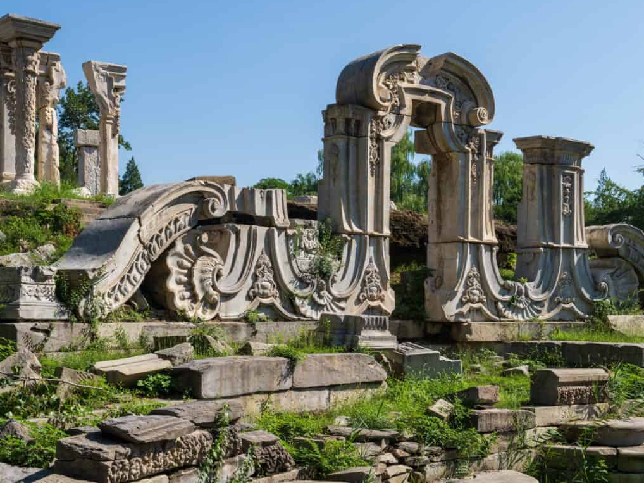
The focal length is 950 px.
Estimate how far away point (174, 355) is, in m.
7.875
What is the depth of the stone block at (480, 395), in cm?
807.0
